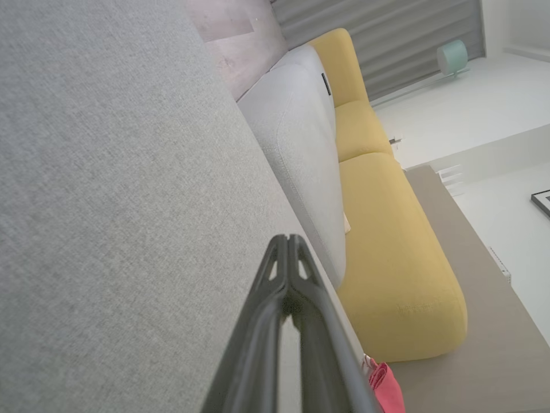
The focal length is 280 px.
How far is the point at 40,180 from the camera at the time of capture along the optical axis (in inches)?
5.18

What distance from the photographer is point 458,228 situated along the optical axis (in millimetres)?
1346

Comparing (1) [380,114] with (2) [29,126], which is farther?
(1) [380,114]

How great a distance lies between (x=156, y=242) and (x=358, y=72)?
298.9 centimetres

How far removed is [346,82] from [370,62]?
3.225ft

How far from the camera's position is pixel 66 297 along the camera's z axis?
127mm

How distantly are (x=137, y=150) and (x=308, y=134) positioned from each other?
28.92 inches

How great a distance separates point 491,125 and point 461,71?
4.390ft

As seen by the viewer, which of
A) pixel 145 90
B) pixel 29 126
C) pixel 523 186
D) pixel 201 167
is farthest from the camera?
pixel 523 186

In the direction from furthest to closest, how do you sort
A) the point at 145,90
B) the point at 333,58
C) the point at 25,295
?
the point at 333,58 → the point at 145,90 → the point at 25,295

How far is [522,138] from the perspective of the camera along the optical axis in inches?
68.30

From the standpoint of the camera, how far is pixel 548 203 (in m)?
1.50

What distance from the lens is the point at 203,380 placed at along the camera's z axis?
0.18 m

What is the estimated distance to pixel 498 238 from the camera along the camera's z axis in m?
1.50

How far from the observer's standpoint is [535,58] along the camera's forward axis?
2531 millimetres

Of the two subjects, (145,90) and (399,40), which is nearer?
(145,90)

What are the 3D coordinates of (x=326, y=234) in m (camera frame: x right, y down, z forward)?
(0.146, 0.081, 0.792)

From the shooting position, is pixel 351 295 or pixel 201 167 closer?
pixel 201 167

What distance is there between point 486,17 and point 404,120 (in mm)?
1620

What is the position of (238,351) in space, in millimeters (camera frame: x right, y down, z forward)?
(-8, 31, 59)

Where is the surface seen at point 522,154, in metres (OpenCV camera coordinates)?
(1.657, -0.355, 1.780)

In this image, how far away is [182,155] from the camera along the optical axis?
0.753 feet
